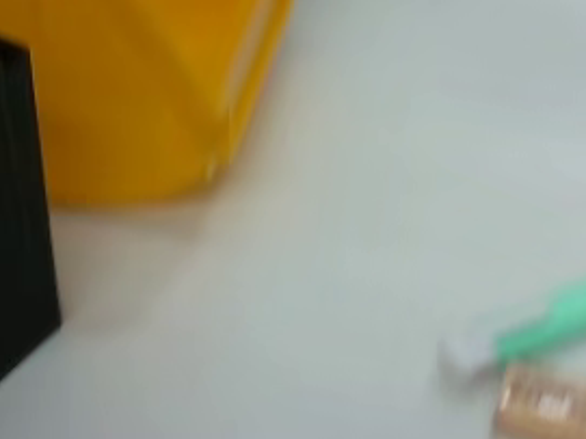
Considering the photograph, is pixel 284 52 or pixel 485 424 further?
pixel 284 52

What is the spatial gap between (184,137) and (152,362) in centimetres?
7.4

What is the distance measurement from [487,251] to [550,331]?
50 millimetres

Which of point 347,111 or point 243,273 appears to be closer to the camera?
point 243,273

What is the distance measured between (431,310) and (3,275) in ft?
0.454

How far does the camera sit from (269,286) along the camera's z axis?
436 mm

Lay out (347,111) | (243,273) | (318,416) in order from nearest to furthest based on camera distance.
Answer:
(318,416) < (243,273) < (347,111)

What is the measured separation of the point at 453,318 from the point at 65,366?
0.123 metres

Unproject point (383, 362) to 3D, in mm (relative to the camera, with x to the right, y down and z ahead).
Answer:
(27, 43, 411)

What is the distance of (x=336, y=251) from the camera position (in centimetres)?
45.0

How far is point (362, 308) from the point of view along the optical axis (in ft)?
1.409

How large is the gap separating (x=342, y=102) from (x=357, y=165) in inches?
1.62

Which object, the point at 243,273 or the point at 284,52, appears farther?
the point at 284,52

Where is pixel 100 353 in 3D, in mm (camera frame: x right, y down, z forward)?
(-60, 42, 410)

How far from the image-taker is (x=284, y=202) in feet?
1.542

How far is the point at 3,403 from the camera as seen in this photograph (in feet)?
1.288

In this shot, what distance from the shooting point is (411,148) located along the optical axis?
0.496 meters

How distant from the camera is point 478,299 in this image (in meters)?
0.435

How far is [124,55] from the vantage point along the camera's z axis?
406mm

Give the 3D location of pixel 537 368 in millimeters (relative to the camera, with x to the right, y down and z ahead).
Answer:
(69, 43, 396)

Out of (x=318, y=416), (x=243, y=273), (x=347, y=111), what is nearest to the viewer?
(x=318, y=416)

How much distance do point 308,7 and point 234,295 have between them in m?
0.186

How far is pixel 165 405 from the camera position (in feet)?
1.295
